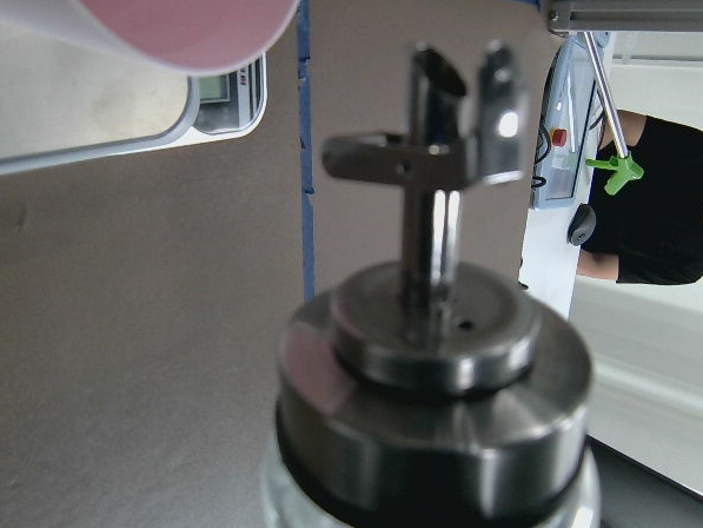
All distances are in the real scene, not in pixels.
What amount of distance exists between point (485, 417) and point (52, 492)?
21.7 centimetres

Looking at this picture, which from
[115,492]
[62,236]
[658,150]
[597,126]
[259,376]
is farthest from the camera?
[658,150]

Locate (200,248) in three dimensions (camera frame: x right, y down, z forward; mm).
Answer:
(-80, -9, 292)

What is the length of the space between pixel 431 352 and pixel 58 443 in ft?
0.643

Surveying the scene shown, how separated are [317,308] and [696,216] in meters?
1.695

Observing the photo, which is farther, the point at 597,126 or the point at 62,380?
the point at 597,126

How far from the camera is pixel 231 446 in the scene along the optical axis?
351mm

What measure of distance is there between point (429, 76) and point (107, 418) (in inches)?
8.96

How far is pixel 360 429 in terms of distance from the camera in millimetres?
150

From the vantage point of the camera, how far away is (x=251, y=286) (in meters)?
0.330

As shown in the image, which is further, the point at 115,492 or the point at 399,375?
the point at 115,492

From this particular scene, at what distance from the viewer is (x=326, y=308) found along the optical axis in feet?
0.656

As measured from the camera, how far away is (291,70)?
31.2cm

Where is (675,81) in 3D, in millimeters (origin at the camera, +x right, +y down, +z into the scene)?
(1324, -744, 2186)

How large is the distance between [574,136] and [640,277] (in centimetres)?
86.4

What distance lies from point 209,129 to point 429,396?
167 mm

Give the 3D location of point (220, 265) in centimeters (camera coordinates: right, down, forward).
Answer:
(-7.3, 0.1, 30.6)

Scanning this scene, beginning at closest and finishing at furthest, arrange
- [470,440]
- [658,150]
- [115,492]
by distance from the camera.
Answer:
[470,440] < [115,492] < [658,150]

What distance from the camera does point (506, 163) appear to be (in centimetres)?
16.3

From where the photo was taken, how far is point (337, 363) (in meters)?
0.172

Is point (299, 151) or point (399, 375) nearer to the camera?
point (399, 375)

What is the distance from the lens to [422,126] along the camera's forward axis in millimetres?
158

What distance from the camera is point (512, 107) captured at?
162 millimetres
